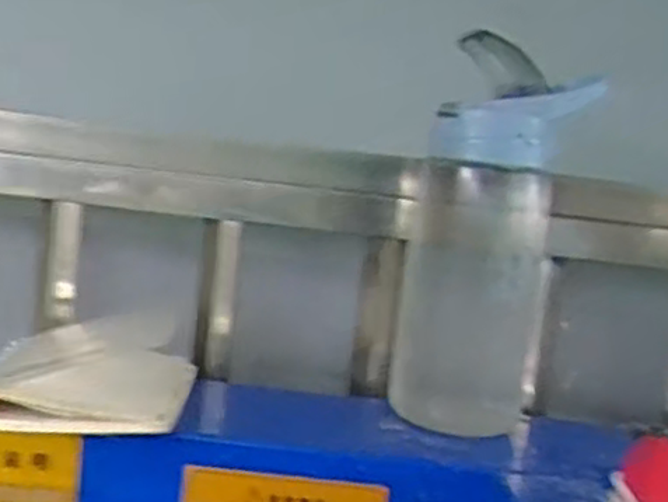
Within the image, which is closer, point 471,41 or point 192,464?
point 192,464

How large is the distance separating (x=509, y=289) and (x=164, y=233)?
0.267 m

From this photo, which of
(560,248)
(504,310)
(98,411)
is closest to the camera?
(98,411)

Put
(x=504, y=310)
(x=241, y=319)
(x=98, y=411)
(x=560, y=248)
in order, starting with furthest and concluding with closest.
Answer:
(x=241, y=319) > (x=560, y=248) > (x=504, y=310) > (x=98, y=411)

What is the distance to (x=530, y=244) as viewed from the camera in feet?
1.646

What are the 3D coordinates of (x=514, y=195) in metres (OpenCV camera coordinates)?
(0.098, -0.030, 0.505)

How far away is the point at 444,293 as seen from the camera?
514mm

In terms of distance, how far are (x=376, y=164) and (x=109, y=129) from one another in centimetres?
17.0

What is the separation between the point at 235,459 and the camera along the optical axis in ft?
1.492

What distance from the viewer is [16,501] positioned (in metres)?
0.447

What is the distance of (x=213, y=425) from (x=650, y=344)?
30.1cm

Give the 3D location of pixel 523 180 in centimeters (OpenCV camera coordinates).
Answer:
(10.3, -3.8, 50.4)

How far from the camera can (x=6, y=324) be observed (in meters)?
0.663

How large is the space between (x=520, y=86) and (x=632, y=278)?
217 mm

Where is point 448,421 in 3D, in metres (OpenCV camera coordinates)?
(0.065, 0.097, 0.526)

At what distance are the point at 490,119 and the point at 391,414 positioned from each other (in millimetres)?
176

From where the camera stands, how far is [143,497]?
451 mm

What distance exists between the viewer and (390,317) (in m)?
0.550

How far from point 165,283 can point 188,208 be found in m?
0.100

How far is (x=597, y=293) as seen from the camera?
70.2 cm

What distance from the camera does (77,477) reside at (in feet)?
1.475

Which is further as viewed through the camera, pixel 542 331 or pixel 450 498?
pixel 542 331

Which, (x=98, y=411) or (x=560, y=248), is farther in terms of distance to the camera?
(x=560, y=248)
